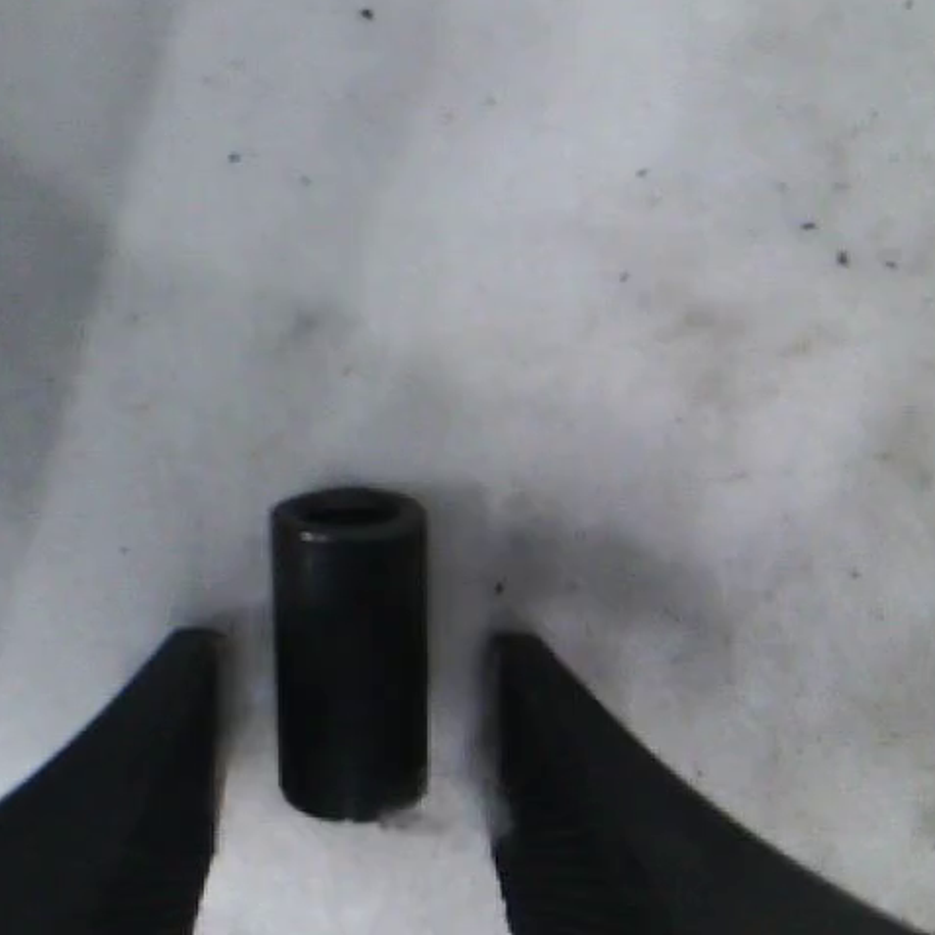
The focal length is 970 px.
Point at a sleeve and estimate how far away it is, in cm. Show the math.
Position in the image: (351, 651)
Edges: (348, 487), (352, 820)
Span in pixels = √((352 − 348)² + (820 − 487)²) = 333 px
Actual span ≈ 3.8 cm
Depth = focal length × actual span / span in pixels = 970 × 3.8 / 333 = 11.1 cm
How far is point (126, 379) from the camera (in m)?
0.115
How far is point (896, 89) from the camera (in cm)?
10.4
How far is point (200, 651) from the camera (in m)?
0.104
